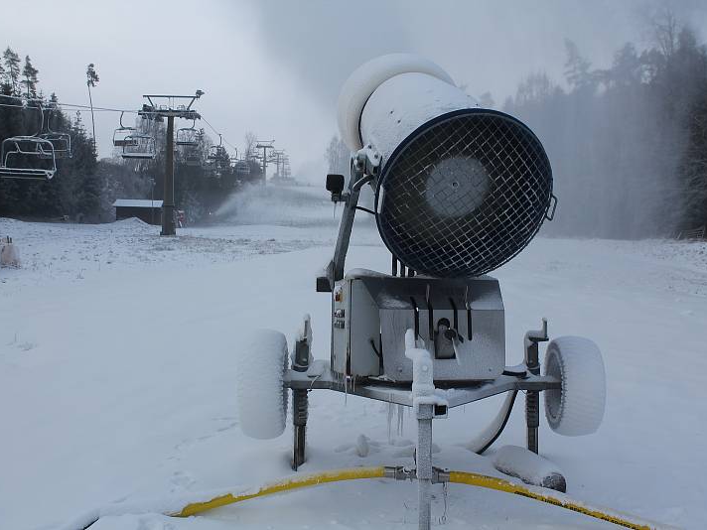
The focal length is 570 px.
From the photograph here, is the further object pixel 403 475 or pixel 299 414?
pixel 299 414

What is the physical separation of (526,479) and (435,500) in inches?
20.7

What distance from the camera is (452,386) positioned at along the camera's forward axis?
2.76 meters

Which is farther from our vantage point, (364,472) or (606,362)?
(606,362)

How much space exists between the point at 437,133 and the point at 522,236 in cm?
64

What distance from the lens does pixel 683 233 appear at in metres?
35.6

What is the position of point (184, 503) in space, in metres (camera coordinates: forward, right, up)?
(2.59, -0.77, -1.09)

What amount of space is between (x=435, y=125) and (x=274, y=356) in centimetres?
140

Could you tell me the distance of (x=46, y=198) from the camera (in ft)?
175

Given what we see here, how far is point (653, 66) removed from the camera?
41.7 m

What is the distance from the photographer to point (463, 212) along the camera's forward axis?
2626 mm

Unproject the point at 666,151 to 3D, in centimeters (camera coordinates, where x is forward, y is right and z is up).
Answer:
(3918, 2156, 783)

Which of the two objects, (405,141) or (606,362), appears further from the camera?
(606,362)

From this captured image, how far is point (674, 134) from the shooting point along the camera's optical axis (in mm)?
39083

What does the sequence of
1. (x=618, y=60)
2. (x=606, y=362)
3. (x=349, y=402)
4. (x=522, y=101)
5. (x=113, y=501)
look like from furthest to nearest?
(x=522, y=101)
(x=618, y=60)
(x=606, y=362)
(x=349, y=402)
(x=113, y=501)

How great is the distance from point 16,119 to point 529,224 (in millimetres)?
63550

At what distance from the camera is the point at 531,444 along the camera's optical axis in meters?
3.33

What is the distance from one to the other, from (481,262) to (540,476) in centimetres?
119

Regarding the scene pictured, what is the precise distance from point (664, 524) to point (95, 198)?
67.8 meters

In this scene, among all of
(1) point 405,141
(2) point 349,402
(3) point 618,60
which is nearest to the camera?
(1) point 405,141

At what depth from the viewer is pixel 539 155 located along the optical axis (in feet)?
8.41

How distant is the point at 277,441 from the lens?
149 inches

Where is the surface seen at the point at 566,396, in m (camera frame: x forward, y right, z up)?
(2.91, 1.09, -0.67)
